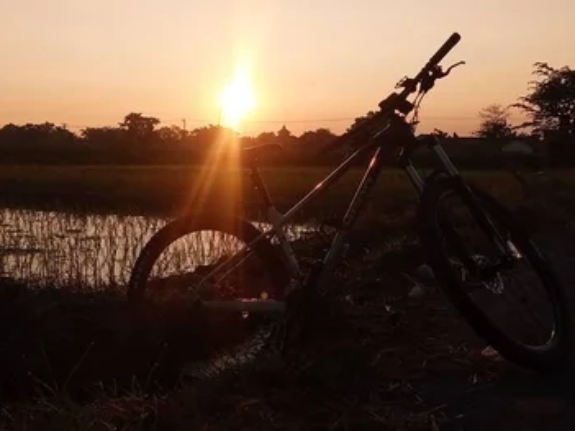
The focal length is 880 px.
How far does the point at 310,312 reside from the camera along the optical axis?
451cm

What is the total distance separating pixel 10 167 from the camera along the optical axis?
4028 cm

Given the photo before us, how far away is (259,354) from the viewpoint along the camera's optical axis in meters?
4.22

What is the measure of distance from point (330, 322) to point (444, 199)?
0.85 metres

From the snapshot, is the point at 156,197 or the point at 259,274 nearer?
the point at 259,274

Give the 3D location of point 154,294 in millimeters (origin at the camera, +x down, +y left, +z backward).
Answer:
(488, 823, -5459)

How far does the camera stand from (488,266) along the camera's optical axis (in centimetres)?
449

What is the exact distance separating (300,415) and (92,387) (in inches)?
85.7

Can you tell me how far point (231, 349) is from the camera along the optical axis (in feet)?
18.1

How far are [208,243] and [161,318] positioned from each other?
217 inches

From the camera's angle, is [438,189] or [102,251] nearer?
[438,189]

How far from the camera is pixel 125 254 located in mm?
11569

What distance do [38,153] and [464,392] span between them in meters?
47.8

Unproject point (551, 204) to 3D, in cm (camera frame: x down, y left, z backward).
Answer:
(-22, -511, -1738)

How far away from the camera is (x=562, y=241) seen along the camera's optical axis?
10.7 metres

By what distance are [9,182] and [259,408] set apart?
31.0 metres

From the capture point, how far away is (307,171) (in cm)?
3866

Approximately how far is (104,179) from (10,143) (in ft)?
79.0

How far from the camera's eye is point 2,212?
20.0 metres

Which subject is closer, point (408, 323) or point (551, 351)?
point (551, 351)

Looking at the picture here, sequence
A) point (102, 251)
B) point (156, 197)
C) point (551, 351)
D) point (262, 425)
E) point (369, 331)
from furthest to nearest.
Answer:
point (156, 197) → point (102, 251) → point (369, 331) → point (551, 351) → point (262, 425)

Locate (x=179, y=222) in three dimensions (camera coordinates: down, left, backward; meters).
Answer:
(0.04, 0.64, -5.22)

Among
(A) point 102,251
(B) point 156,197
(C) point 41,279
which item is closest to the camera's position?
(C) point 41,279
